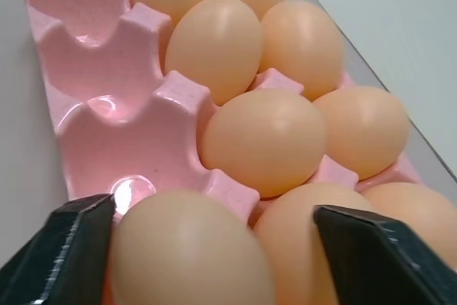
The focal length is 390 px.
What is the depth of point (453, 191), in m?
0.20
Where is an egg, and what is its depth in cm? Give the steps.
Location: (215, 43)
Edge pixels: (181, 21), (256, 70)
Apparent size = sqrt((256 - 181)^2 + (70 - 21)^2) = 90 px
Actual size ≈ 3.6 cm
Depth = focal length * actual size / apparent size = 390 * 3.6 / 90 = 15.6 cm
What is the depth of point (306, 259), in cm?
10.3
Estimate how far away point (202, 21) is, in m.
0.15
